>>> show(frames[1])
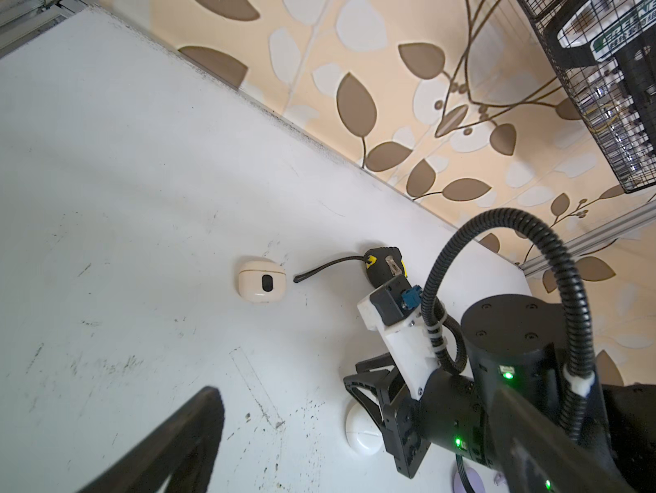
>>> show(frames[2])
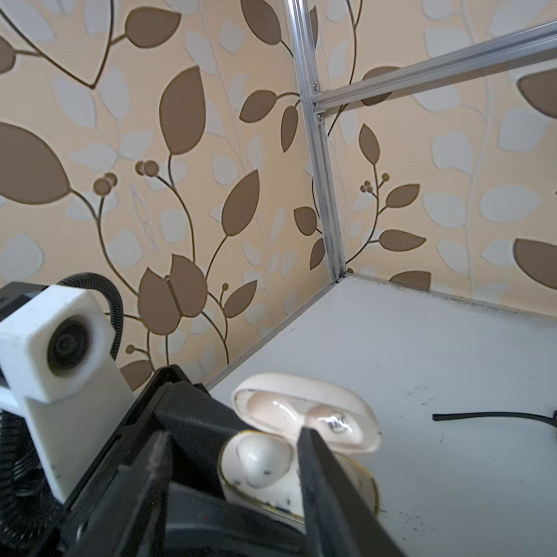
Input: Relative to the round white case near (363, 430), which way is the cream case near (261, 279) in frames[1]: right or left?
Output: left
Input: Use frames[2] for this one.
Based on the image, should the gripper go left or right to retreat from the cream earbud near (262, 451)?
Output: left
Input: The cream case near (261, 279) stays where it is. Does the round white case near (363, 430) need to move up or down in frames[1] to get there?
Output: up
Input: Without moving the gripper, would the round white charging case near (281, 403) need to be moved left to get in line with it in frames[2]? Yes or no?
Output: yes
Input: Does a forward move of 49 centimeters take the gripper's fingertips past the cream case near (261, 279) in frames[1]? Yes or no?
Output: yes
